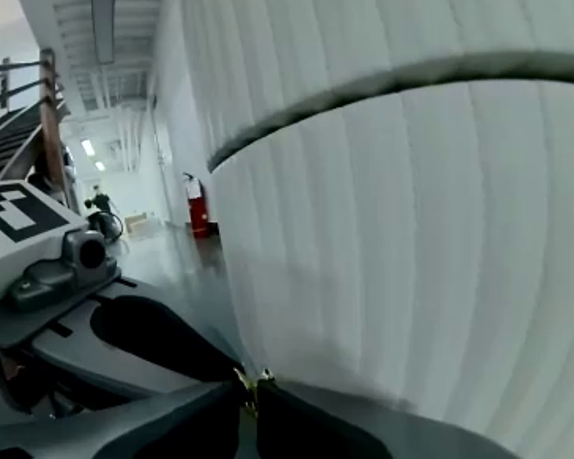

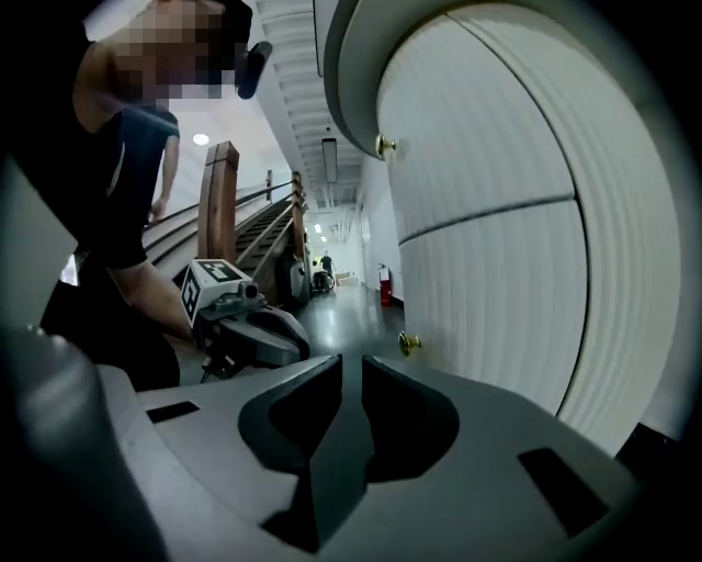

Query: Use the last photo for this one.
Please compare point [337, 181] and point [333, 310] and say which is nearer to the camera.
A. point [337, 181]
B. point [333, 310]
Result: B
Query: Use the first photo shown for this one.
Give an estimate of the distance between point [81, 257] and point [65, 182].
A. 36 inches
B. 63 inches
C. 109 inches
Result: C
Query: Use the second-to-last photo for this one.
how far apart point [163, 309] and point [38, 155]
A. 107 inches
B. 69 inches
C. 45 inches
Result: A
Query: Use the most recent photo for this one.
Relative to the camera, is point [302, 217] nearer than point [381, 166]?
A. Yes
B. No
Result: B
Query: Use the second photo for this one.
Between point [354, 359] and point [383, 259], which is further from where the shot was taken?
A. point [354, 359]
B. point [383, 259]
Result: B
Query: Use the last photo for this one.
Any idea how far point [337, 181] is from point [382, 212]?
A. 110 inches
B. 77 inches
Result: B
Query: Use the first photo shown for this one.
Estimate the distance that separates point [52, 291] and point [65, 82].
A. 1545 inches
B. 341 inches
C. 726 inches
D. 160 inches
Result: D
